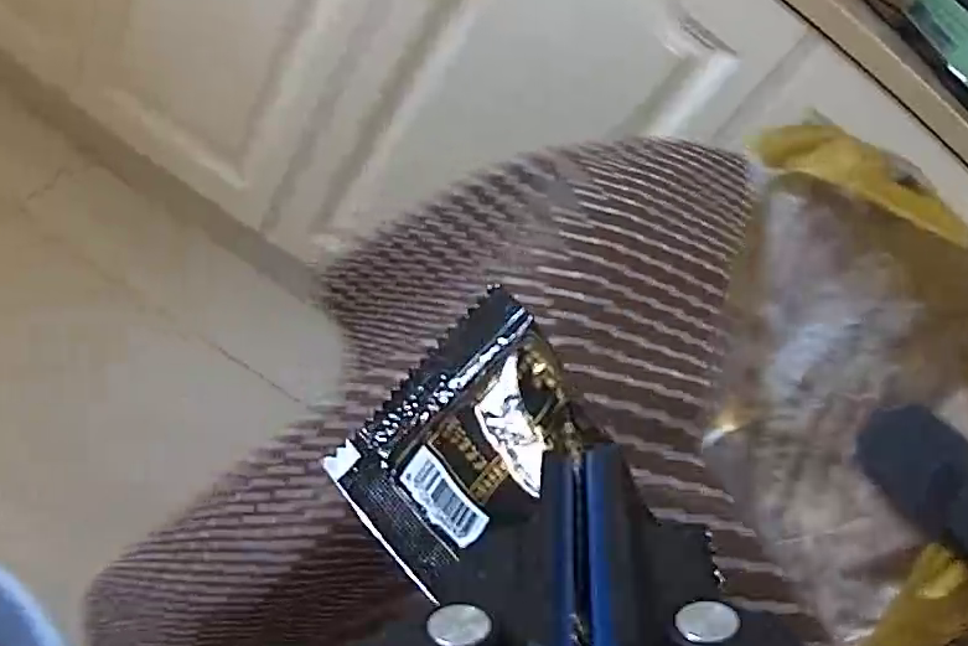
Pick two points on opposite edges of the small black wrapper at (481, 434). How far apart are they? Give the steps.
Actual size ≈ 4.6 cm
Endpoints: (379, 540), (554, 359)
Size in pixels = √((554 - 379)² + (540 - 359)²) = 252 px
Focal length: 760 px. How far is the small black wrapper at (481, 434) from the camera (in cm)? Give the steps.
Depth = focal length · actual size / size in pixels = 760 · 4.6 / 252 = 13.9 cm
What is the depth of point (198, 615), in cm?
30.2
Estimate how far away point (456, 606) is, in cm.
8.3
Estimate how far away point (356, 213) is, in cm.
98.0
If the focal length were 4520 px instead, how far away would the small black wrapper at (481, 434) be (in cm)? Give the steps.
Depth = focal length · actual size / size in pixels = 4520 · 4.6 / 252 = 82.5 cm
